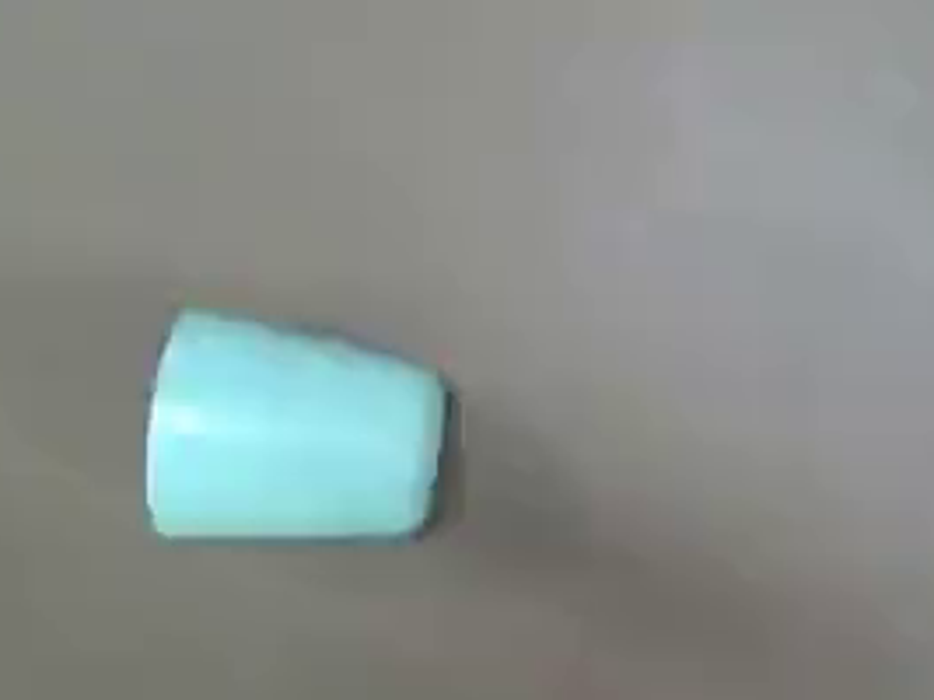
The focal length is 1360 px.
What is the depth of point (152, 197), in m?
0.485
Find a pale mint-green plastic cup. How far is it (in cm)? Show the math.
Location: (285, 432)
Opposite edges: (148, 425), (442, 425)
Size in the image = 442 - 148 = 294 px
Real size: about 9.0 cm
Depth = focal length * real size / size in the image = 1360 * 9.0 / 294 = 41.6 cm
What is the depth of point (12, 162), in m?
0.488
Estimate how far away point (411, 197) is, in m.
0.477
